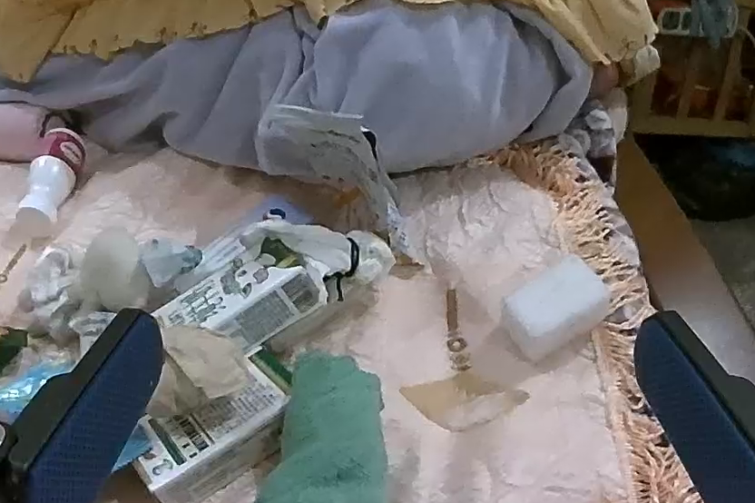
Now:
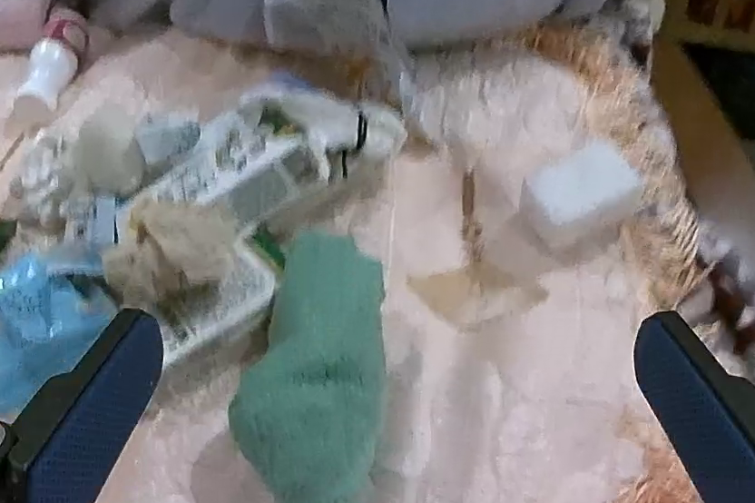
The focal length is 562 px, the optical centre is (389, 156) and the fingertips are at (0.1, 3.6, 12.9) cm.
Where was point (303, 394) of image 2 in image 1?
[317, 494]
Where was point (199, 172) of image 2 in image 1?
[206, 297]
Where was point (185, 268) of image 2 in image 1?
[203, 385]
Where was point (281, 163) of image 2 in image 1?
[283, 290]
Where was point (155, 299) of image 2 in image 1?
[175, 413]
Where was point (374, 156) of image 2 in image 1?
[366, 279]
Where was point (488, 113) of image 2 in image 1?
[467, 234]
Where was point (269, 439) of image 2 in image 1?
out of view
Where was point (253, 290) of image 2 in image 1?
[264, 403]
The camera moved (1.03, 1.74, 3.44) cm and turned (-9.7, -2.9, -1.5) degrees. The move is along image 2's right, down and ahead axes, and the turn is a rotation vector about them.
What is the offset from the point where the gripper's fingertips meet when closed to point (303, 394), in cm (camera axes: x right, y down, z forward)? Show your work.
Same point in image 1: (317, 494)
Lens distortion: too large to triangulate
Depth by eye ~ 19.1 cm
Right of the camera ~ -3.2 cm
Down from the camera ~ 8.7 cm
From the fingertips = (right, down, depth) - fingertips = (-3.2, 8.7, 19.1) - (0.1, 3.6, 12.9) = (-3.3, 5.1, 6.2) cm
Would the fingertips close on that exact spot? no
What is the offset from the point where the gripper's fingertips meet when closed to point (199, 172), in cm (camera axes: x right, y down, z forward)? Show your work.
Same point in image 1: (206, 297)
Lens distortion: too large to triangulate
Depth by eye ~ 29.3 cm
Right of the camera ~ -10.3 cm
Down from the camera ~ 0.9 cm
From the fingertips = (right, down, depth) - fingertips = (-10.3, 0.9, 29.3) - (0.1, 3.6, 12.9) = (-10.4, -2.7, 16.4) cm
Would the fingertips close on that exact spot? no
